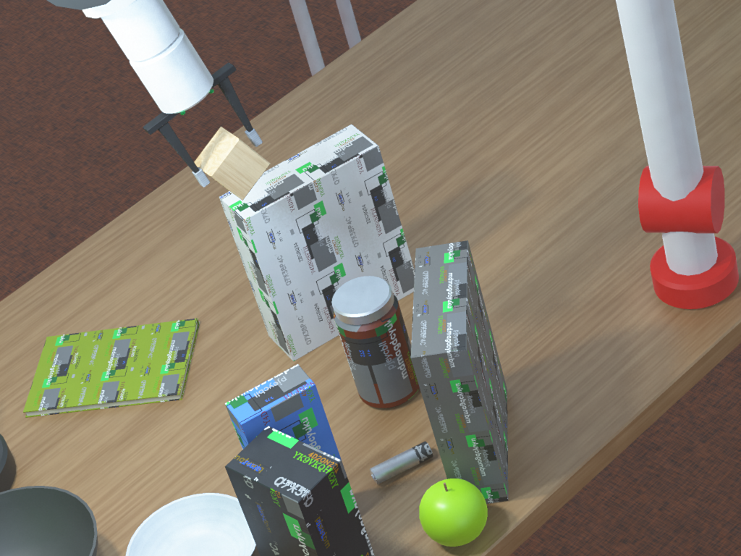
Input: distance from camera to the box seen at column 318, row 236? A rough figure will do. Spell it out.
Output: Two hundred fourteen centimetres
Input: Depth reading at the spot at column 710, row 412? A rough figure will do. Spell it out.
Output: Three hundred nine centimetres
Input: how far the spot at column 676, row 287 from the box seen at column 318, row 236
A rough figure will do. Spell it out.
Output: Thirty-nine centimetres
